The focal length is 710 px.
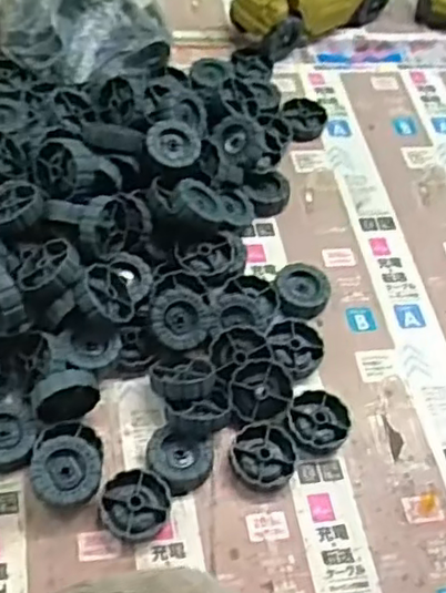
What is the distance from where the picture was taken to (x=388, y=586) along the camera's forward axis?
0.391m

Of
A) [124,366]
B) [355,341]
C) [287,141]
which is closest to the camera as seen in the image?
[124,366]

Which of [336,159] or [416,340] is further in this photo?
[336,159]

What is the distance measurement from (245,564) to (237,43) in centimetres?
45.8

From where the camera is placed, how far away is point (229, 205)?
517 mm

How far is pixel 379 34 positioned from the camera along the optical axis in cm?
68.9

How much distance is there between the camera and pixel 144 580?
9.85 inches

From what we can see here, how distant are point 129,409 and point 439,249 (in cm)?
26.9

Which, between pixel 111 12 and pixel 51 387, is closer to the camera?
pixel 51 387

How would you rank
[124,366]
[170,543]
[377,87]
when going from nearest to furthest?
1. [170,543]
2. [124,366]
3. [377,87]

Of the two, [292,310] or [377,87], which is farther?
[377,87]

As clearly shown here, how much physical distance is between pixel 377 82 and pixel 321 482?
383mm

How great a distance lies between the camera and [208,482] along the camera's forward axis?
408mm

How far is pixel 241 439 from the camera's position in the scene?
1.390 feet

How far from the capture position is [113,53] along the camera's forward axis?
58.2 centimetres

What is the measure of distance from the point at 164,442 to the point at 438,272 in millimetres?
248

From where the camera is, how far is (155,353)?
0.450 meters

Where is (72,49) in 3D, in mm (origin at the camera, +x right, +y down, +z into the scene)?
(-120, -196, 568)

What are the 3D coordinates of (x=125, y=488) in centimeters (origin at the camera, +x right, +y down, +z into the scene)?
(-5.4, 10.8, 38.9)

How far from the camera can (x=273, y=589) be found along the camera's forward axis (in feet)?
1.246

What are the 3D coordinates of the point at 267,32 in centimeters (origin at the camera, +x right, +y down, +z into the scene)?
(3.7, -22.4, 62.1)

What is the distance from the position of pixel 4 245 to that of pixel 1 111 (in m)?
0.161

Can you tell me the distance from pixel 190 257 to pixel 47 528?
0.198 m
